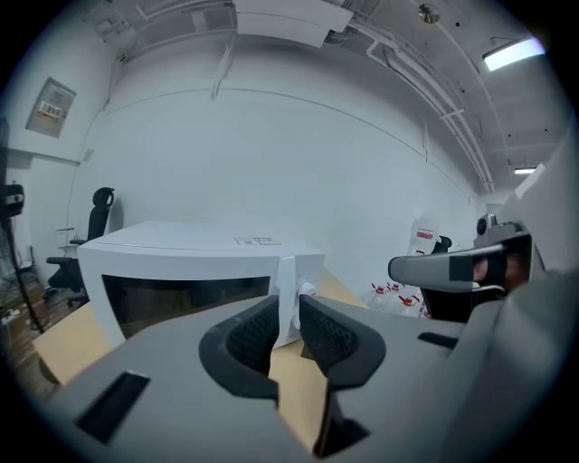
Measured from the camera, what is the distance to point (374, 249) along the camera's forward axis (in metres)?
1.347

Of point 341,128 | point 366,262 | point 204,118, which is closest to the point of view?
point 204,118

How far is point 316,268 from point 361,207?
120.1 cm

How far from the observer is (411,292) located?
128.2 centimetres

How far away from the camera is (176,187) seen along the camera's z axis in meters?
0.923

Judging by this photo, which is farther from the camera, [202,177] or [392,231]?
[392,231]

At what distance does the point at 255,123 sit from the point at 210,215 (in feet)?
2.854

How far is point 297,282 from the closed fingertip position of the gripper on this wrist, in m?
0.167

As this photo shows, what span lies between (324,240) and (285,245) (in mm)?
966

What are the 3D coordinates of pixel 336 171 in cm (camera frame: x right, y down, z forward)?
(42.5, -53.2, 117.2)

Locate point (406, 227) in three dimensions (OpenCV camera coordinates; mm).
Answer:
(1463, -21, 1432)

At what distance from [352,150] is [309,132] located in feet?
1.498

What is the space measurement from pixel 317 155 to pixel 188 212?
119.4 cm

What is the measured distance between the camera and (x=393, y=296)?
3.702ft

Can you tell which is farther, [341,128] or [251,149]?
[341,128]

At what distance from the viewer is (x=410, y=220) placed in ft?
4.712

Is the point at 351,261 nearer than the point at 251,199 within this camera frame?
No

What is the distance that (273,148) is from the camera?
1.044 m

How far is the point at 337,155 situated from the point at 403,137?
1.184 metres

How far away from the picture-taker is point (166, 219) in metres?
0.932

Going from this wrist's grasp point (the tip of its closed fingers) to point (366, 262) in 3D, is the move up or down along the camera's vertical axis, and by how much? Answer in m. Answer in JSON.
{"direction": "down", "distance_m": 0.310}

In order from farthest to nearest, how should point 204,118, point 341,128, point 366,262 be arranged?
point 366,262 > point 341,128 > point 204,118

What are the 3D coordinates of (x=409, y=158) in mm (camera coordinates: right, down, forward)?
(1560, -928, 1352)

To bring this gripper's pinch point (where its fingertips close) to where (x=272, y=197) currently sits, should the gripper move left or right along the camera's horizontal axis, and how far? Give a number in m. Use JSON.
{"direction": "left", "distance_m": 0.153}

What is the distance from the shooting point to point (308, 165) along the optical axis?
111.5 centimetres

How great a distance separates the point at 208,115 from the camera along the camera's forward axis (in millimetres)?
889

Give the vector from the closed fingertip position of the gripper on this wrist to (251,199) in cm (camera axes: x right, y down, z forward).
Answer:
(-32.4, -29.1, 94.9)
